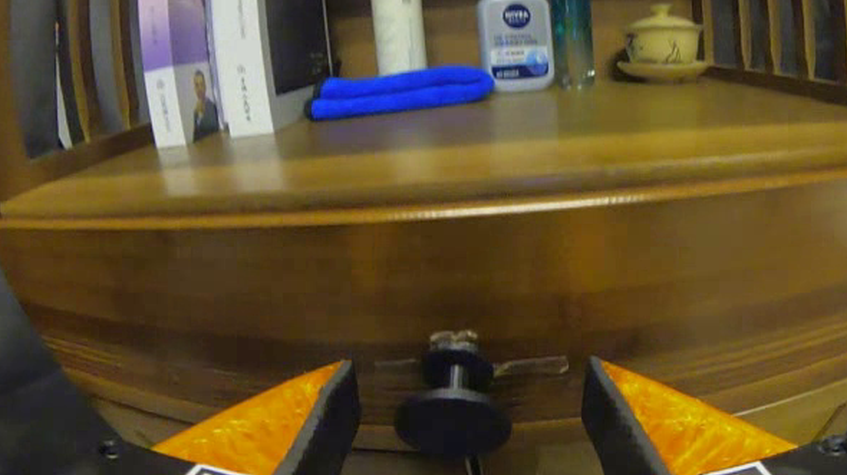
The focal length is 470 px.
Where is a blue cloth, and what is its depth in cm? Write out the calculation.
Pixel: (444, 85)
Edge pixels: (310, 101), (493, 80)
Span in pixels = √((493 - 310)² + (101 - 80)²) = 184 px
True span ≈ 13.5 cm
Depth = focal length · true span / span in pixels = 470 · 13.5 / 184 = 34.5 cm
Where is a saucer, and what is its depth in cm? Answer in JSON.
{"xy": [655, 71], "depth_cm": 40.0}
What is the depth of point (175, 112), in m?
0.280
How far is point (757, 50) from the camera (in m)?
0.364
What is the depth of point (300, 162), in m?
0.200
